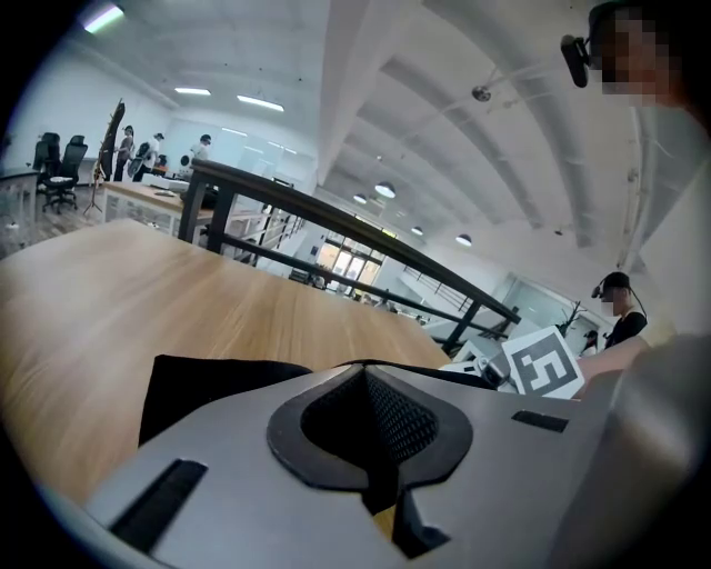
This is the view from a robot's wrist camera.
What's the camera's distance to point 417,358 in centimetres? About 41.9 centimeters
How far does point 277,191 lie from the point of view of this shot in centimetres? About 47.0 centimeters
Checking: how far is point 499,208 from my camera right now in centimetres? About 394.6 centimeters
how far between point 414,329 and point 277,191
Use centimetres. About 67.8 centimeters
